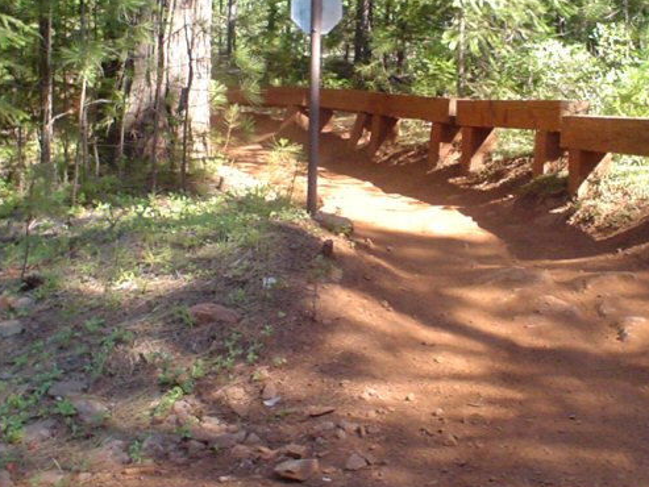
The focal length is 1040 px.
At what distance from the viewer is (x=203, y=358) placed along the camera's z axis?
630 cm

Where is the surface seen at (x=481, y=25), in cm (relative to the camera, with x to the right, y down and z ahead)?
(248, -345, 1617)

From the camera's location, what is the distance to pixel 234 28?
31.3 metres

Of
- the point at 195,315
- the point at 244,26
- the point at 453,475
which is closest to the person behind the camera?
the point at 453,475

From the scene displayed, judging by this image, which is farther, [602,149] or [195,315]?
[602,149]

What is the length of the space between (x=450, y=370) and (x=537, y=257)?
3242 mm

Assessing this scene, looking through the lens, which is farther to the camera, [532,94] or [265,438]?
[532,94]

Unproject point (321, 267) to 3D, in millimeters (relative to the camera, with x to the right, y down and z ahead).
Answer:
(-16, 168, 7445)

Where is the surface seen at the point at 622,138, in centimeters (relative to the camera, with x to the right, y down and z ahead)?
(280, -98, 965)

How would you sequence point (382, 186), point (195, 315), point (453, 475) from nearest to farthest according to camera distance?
point (453, 475) → point (195, 315) → point (382, 186)

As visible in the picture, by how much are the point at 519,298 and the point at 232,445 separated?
9.41 feet

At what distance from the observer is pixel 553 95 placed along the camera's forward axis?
14700 mm

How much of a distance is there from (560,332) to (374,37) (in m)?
13.4

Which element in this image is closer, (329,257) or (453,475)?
(453,475)

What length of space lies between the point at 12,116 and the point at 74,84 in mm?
1260

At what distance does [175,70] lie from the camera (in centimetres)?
1007

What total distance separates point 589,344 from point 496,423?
4.52 feet

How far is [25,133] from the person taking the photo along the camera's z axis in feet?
32.1

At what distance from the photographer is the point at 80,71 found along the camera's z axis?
938 cm

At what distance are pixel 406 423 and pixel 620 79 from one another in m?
9.67

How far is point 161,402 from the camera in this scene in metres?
5.86

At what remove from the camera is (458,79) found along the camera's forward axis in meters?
16.3

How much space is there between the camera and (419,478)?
515cm
